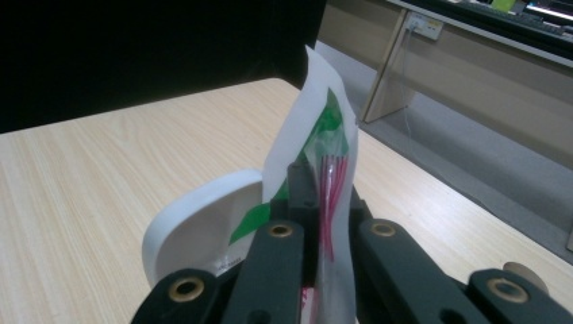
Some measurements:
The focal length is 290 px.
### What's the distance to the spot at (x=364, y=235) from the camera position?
6.8cm

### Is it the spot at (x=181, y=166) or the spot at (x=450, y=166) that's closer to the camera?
The spot at (x=181, y=166)

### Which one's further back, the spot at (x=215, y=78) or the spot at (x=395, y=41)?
The spot at (x=395, y=41)

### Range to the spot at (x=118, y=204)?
32.7cm

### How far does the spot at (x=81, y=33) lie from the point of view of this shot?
75.0cm

